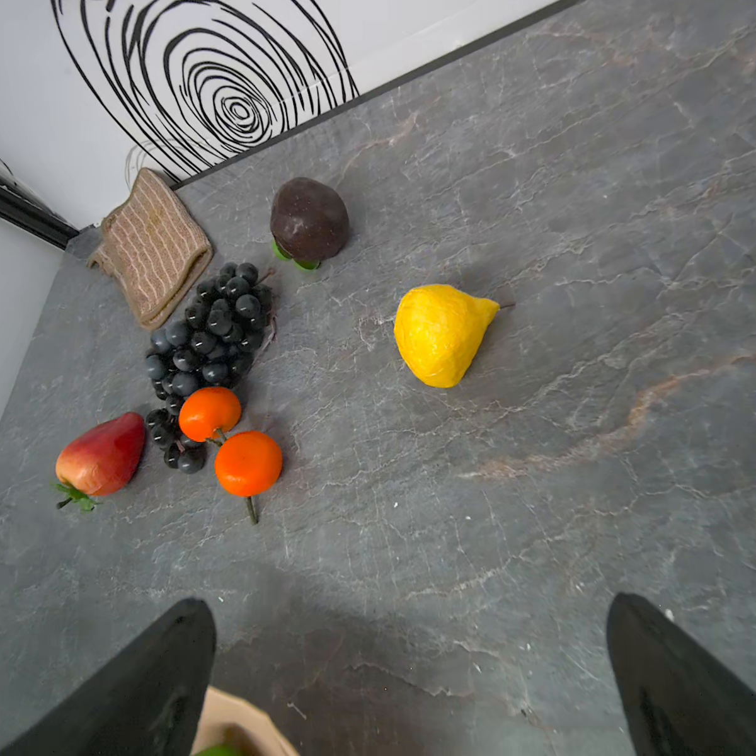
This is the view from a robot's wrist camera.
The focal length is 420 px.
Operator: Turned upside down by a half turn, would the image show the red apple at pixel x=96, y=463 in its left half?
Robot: No
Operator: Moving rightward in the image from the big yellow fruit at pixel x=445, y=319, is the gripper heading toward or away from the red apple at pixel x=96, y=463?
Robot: Away from
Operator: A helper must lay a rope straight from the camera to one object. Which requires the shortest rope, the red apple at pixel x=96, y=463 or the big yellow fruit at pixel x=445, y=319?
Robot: The big yellow fruit
